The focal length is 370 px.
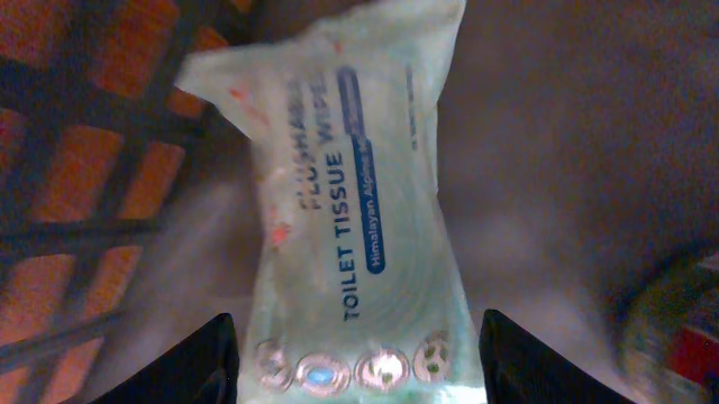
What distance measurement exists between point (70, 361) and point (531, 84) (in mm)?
174

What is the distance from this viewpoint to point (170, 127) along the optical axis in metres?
0.109

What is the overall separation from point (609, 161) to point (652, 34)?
0.039m

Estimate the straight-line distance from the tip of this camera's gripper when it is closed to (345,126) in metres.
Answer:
0.056

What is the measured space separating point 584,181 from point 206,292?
5.48 inches

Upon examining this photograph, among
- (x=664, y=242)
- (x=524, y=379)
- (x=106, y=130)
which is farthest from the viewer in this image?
(x=664, y=242)

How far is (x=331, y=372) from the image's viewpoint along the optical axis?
0.320 ft

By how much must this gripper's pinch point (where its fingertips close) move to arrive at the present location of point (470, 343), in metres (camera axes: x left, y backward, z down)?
(-0.031, -0.006, 0.006)

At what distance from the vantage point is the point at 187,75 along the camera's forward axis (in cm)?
10.6

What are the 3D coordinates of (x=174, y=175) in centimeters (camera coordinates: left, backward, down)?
(6.2, -12.0, -0.9)

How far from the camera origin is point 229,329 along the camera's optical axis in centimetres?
9.2

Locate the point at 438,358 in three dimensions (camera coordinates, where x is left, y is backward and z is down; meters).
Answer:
(-0.021, -0.099, 0.042)

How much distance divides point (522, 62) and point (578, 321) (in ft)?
0.285

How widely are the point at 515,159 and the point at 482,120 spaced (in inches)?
0.66

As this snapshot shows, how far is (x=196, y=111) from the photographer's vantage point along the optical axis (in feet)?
0.378

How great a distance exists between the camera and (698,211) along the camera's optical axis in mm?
111

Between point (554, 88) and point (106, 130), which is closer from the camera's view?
point (106, 130)

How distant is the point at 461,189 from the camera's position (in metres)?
0.123

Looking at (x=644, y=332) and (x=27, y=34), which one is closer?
(x=27, y=34)

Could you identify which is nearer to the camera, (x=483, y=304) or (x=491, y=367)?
(x=491, y=367)

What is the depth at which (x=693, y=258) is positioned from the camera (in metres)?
0.111

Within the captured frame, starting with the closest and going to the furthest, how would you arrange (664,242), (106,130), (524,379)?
1. (524,379)
2. (106,130)
3. (664,242)

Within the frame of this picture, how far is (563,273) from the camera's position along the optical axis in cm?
11.9

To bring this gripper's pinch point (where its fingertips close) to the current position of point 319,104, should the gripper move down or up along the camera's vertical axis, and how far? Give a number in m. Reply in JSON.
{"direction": "up", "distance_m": 0.061}

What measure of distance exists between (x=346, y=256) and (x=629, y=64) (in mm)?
105

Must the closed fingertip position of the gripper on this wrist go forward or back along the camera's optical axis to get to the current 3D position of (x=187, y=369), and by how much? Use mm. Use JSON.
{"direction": "back", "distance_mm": 23}

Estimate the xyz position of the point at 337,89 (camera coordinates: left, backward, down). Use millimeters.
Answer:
(7, -101, -32)
